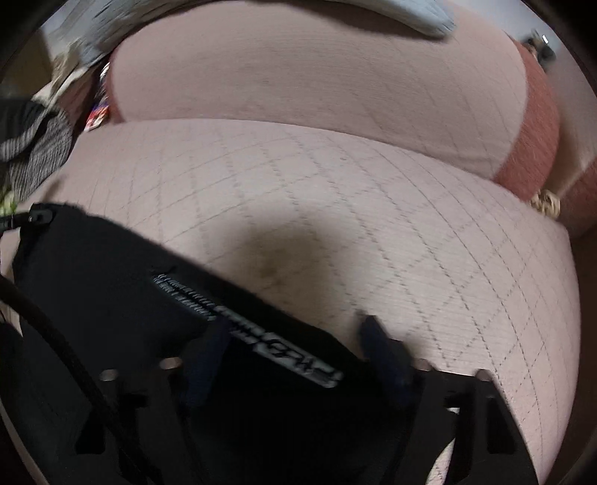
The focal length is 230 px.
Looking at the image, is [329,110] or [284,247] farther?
[329,110]

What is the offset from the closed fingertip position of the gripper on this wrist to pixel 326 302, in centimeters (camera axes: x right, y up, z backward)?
(1.8, 0.9, -0.9)

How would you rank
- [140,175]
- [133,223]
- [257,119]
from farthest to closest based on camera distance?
1. [257,119]
2. [140,175]
3. [133,223]

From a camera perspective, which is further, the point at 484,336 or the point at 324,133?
the point at 324,133

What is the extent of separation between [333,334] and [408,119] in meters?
0.255

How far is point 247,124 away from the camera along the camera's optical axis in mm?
230

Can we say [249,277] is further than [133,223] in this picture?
No

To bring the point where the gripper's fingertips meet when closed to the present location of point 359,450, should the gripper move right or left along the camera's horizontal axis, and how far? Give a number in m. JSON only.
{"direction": "right", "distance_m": 0.034}

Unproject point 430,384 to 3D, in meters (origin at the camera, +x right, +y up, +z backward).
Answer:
(0.049, -0.046, -0.064)

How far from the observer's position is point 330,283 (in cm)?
14.3

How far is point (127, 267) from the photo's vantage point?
130 mm

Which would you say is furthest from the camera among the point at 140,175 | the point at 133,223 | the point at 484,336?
the point at 140,175

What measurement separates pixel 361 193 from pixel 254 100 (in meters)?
0.208

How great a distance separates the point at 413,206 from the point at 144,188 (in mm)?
255

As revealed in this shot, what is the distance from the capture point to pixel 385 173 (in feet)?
0.613

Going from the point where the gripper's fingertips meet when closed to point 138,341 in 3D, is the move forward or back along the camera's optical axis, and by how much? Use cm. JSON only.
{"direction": "back", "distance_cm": 2.6}

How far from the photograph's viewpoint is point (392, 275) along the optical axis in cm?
14.5

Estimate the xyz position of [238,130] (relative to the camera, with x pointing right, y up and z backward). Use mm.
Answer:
(-63, 143, -225)

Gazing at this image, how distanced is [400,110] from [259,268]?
0.791 ft

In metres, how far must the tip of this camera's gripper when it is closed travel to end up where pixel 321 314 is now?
0.016

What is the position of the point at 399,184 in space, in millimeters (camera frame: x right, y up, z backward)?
(92, 64, -180)

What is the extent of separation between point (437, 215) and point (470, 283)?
0.063 m

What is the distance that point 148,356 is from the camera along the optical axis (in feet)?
0.329

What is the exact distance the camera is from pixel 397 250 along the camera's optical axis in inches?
5.99

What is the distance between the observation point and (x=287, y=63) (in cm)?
20.2

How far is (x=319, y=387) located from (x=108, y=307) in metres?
0.141

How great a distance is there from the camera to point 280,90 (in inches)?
9.25
